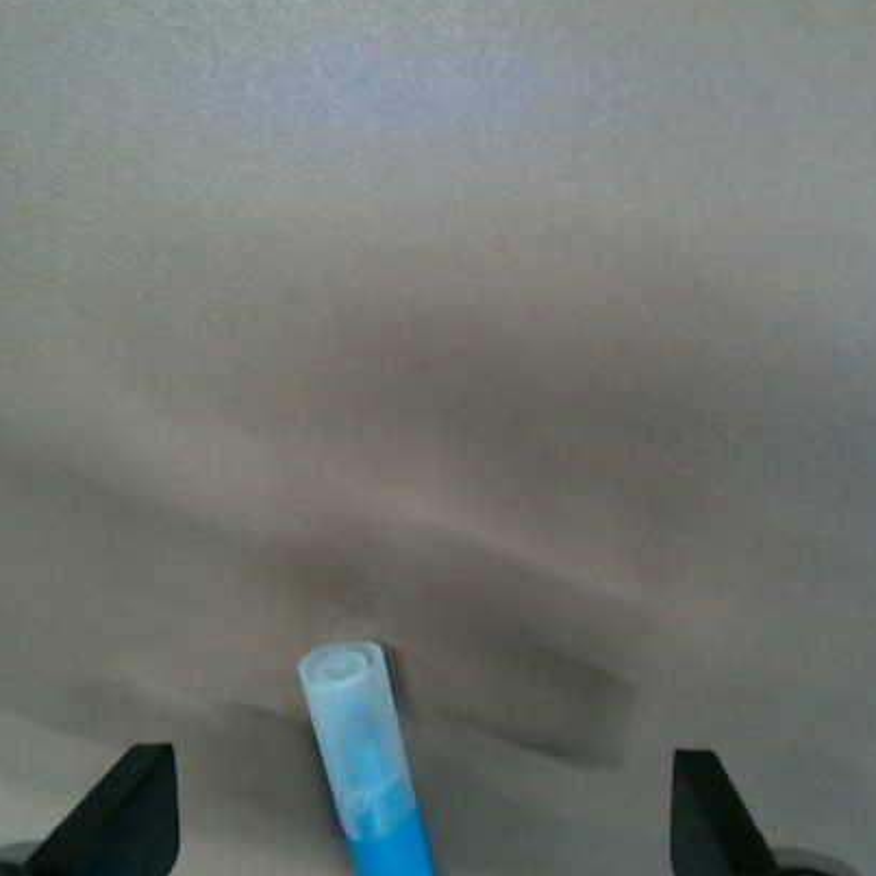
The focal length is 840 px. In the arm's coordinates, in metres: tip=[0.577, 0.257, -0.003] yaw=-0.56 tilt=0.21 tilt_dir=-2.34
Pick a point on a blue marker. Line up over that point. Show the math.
Blue marker: at (374, 811)
Going straight down, the gripper lands at: (435, 762)
Error right in the picture ~ -0.011 m
Error up in the picture ~ -0.005 m
Picture right, in the arm's axes = (cos(yaw), sin(yaw)) = (cos(-0.56), sin(-0.56)) = (0.847, -0.531)
Picture up, in the arm's axes = (-sin(yaw), cos(yaw)) = (0.531, 0.847)
Move = error right * picture right + error up * picture up = -0.011 * (0.847, -0.531) + (-0.005) * (0.531, 0.847) = (-0.012, 0.002) m
New position = tip + move = (0.577, 0.257) + (-0.012, 0.002) = (0.565, 0.259) m
Length of the move = sqrt((-0.012)**2 + 0.002**2) = 0.012 m
Lined up to begin with (within 0.02 m)? 0.012 < 0.02, so yes
